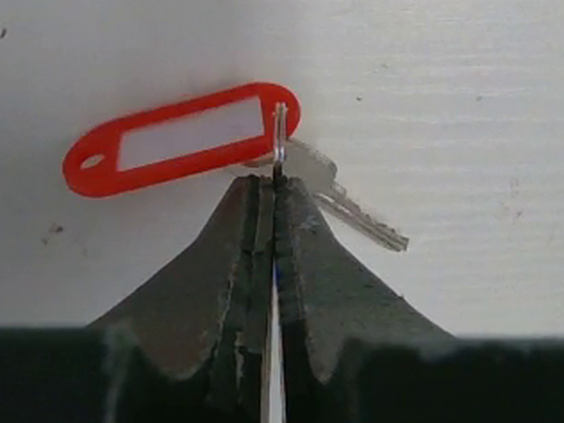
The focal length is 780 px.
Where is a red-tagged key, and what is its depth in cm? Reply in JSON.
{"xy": [197, 136], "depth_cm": 16.8}
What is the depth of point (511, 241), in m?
0.19
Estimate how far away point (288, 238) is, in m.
0.11
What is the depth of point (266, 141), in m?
0.17
